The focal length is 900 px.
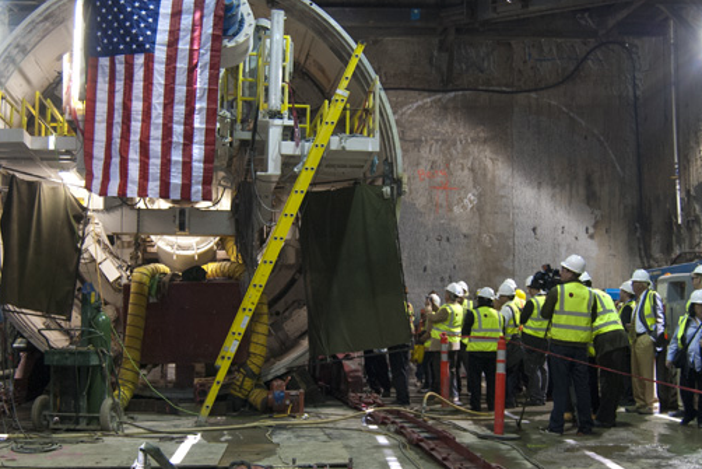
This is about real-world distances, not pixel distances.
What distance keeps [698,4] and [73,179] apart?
10.6 metres

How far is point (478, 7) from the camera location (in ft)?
51.5

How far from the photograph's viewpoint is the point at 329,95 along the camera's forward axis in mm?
12171

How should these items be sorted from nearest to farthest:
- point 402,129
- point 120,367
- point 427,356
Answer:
point 120,367
point 427,356
point 402,129

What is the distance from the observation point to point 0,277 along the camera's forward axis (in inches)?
403

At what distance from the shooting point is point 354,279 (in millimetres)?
10978

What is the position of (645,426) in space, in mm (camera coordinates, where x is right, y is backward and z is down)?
(2937, -9256, 1914)

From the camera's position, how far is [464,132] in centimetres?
1677

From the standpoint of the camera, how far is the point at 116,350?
37.4 ft

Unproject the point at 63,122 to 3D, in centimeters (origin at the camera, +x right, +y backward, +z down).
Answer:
(-381, -1170, -148)

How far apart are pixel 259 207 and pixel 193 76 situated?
274cm

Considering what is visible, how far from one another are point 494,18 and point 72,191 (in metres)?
8.14

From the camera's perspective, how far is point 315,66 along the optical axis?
12.0 m

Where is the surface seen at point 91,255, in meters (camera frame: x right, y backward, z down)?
(-3.44, -11.75, 0.28)

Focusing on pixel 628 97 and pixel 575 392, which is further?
pixel 628 97

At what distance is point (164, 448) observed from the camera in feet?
25.1

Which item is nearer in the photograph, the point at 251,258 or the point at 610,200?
the point at 251,258

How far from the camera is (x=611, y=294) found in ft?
50.2

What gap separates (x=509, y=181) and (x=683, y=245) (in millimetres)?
3152

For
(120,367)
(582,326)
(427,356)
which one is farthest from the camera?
(427,356)

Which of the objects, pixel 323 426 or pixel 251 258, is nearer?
pixel 323 426

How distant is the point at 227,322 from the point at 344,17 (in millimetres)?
7145

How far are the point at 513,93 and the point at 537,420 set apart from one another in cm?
870
